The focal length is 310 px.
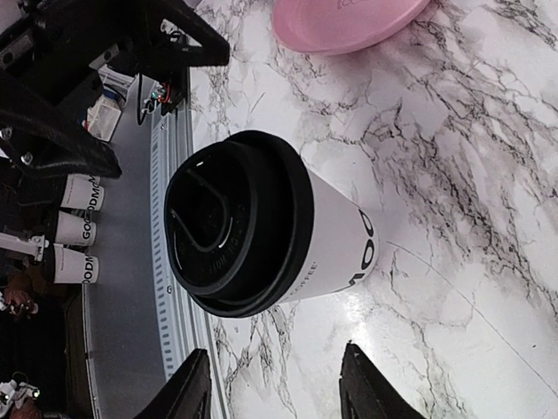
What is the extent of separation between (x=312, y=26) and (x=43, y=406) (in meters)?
1.20

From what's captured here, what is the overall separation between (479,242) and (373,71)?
6.40 inches

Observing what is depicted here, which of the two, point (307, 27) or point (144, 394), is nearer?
point (307, 27)

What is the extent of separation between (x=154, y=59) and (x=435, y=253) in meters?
0.21

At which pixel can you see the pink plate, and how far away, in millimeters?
[350, 20], 255 millimeters

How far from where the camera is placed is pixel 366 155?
22.6cm

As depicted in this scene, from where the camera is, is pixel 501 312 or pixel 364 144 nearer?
pixel 501 312

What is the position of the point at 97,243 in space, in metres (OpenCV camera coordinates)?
(-0.424, 0.080, 0.626)

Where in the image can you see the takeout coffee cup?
[337,233]

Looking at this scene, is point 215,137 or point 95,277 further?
point 95,277

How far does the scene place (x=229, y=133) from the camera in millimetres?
349

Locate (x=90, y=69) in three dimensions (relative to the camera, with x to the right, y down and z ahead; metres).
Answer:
(-0.110, -0.082, 0.143)

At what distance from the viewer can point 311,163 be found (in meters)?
0.26

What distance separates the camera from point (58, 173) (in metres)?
0.12

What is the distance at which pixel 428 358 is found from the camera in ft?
0.53

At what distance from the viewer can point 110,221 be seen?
1.906 ft

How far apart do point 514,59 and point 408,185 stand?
12.7 centimetres

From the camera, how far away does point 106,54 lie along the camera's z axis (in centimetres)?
15.2

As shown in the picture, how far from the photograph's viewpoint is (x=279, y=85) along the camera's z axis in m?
0.31
